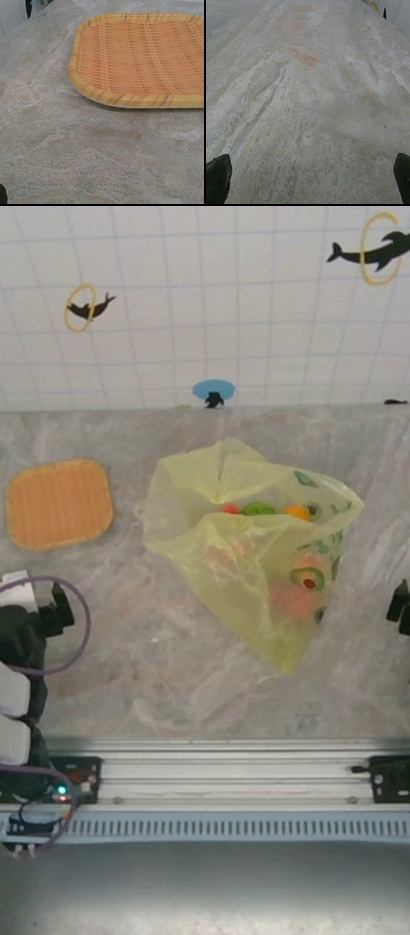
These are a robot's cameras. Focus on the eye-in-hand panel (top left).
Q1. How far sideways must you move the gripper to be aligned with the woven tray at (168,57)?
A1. Right by 7.5 centimeters.

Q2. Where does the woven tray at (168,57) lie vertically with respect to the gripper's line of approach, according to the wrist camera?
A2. Up by 2.3 centimeters.

